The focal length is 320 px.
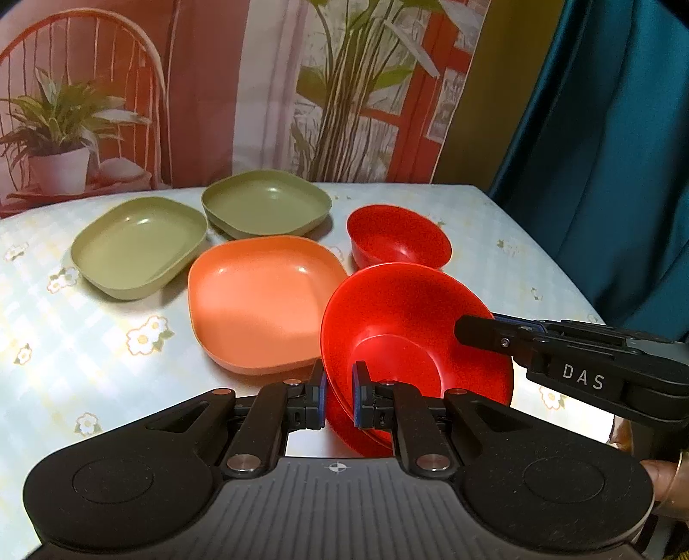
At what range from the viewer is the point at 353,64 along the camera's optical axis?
414mm

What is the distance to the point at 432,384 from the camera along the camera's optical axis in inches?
7.54

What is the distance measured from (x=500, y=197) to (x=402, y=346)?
70.0 centimetres

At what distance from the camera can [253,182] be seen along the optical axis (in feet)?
1.376

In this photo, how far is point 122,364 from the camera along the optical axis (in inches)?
8.75

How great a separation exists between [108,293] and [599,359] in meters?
0.353

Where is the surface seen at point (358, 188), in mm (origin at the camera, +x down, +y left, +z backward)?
(-167, -32, -508)

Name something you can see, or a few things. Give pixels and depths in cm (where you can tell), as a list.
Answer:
- table [65,345]: 21.5 cm
- teal curtain [603,151]
- orange plate [263,297]: 29.7 cm
- red bowl [409,340]: 20.6 cm

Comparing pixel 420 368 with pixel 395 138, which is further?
pixel 395 138

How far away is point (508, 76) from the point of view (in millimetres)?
519

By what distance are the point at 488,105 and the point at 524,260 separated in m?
0.375

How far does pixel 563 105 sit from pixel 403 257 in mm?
498

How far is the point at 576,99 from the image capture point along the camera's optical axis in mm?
397

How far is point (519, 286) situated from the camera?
0.401 metres

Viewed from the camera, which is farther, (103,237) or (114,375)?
(103,237)

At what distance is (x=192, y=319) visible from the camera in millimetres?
231

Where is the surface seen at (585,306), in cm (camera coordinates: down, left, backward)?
(2.4, -39.5, -40.6)

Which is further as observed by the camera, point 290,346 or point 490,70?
point 490,70
